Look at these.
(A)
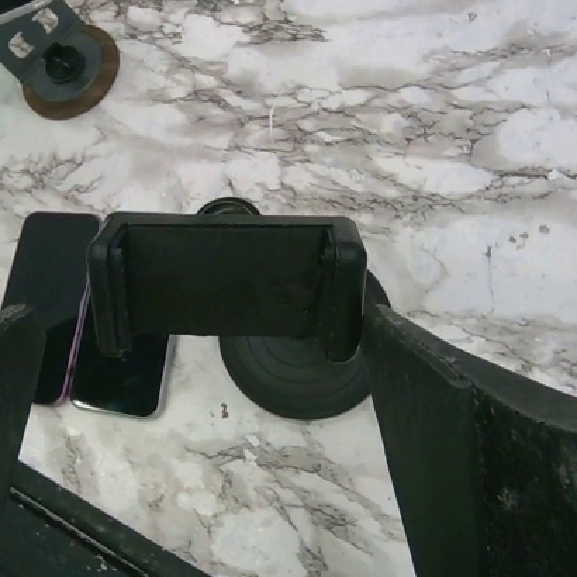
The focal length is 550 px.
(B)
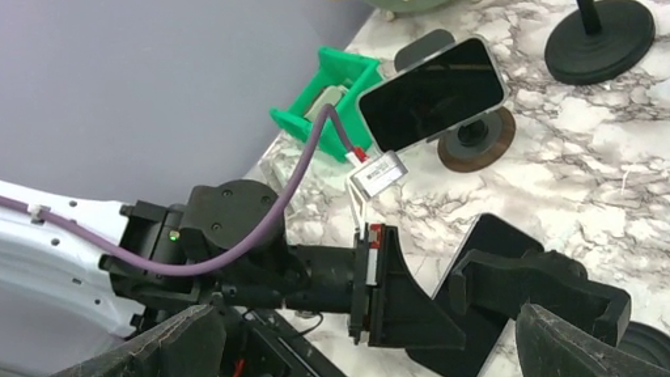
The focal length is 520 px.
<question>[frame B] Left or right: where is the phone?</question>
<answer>Right.</answer>
